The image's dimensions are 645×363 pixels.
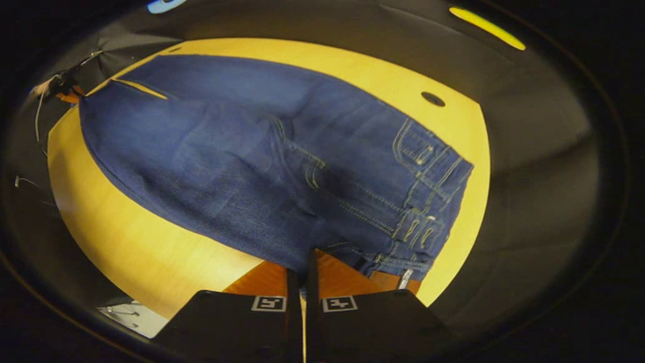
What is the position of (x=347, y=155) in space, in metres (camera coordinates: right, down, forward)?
(0.025, -0.029, 0.195)

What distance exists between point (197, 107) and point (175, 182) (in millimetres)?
118

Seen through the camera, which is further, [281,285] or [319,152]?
[319,152]

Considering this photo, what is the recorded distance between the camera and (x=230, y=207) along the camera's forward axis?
15.6 cm

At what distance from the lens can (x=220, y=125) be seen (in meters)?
0.191

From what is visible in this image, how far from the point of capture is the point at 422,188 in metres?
0.193

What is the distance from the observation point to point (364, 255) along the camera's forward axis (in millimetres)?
158

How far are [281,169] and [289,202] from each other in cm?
3.7

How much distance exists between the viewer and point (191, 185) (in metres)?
0.160

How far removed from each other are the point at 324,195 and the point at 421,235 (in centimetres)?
10.7

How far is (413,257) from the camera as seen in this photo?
0.535ft

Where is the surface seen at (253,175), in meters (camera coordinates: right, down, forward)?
(-0.063, -0.006, 0.173)

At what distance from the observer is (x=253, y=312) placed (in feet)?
0.202

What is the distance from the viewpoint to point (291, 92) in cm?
22.9

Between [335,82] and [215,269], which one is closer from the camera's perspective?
[215,269]

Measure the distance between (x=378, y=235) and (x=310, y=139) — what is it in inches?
4.88

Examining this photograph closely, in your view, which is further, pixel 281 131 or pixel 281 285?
pixel 281 131
